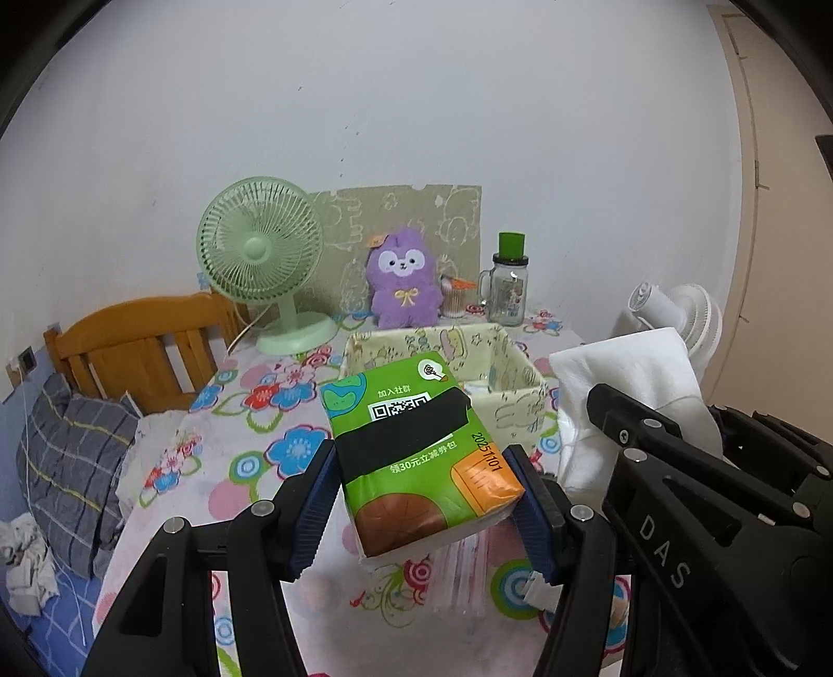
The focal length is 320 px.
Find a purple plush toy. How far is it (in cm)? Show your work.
Position in the image: (400, 266)
Opposite edges: (369, 283), (435, 273)
Span in the image = √((435 - 369)² + (283 - 273)²) = 67 px
Actual span ≈ 13.2 cm
Depth = focal length · actual span / span in the image = 320 · 13.2 / 67 = 63.0 cm
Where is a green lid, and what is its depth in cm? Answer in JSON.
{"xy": [510, 243], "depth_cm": 56.1}
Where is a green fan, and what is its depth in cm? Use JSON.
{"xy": [259, 236], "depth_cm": 41.0}
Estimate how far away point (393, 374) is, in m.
0.125
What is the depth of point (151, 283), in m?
0.597
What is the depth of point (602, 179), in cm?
62.0
